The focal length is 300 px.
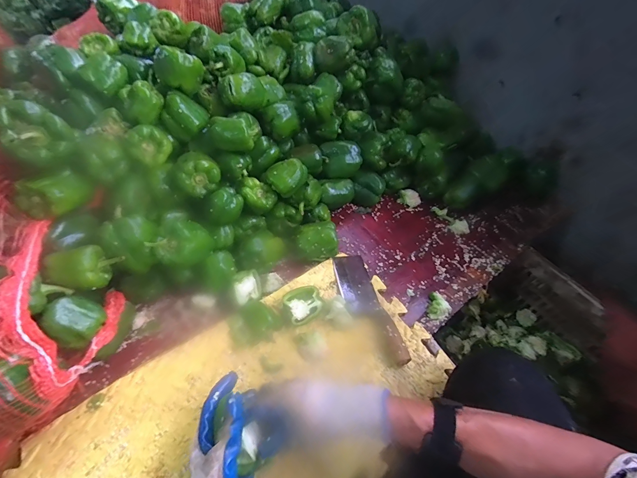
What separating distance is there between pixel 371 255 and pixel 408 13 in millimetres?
748

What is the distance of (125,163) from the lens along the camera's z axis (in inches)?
19.27

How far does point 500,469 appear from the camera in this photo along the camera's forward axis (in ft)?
0.96

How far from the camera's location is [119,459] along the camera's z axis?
394 millimetres

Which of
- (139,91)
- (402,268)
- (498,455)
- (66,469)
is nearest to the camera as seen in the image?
(498,455)

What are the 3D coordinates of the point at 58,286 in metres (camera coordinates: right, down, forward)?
(-0.376, 0.069, 0.437)

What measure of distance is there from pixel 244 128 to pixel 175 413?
1.503 ft

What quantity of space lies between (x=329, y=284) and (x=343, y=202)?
0.20m

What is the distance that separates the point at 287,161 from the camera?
56.9cm

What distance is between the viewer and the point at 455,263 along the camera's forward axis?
62.9cm

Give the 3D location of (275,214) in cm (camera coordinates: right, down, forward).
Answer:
(-8.6, -4.9, 60.9)

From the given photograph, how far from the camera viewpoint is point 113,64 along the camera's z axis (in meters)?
0.54

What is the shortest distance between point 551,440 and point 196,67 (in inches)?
27.69

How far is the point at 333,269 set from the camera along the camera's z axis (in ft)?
1.93

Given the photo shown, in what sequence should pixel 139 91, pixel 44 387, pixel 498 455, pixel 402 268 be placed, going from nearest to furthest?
pixel 498 455 → pixel 44 387 → pixel 139 91 → pixel 402 268

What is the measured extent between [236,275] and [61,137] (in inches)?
13.01

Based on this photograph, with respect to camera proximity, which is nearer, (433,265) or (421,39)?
(433,265)

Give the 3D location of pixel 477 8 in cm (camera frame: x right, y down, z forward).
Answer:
(31.5, -45.6, 60.0)

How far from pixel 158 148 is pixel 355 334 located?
18.04 inches

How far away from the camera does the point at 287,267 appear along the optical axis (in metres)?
0.60

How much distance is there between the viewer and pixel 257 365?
1.564 feet

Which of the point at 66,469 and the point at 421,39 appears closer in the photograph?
the point at 66,469

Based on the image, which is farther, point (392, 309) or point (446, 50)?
point (446, 50)
